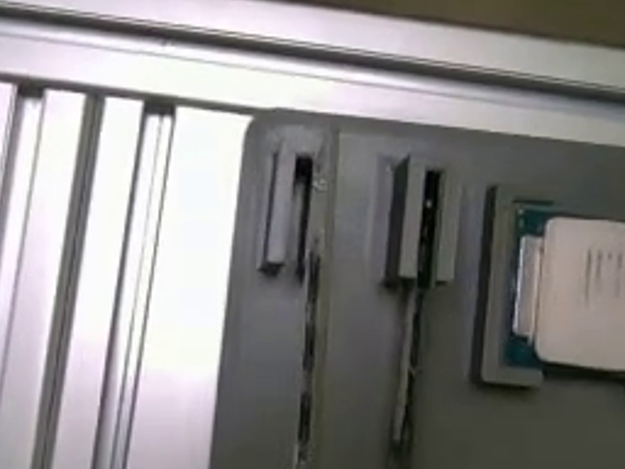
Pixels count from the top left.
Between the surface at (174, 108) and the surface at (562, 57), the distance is 12 cm.
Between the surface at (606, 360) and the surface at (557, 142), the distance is 7 cm.
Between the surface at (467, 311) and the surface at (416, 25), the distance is 9 cm.
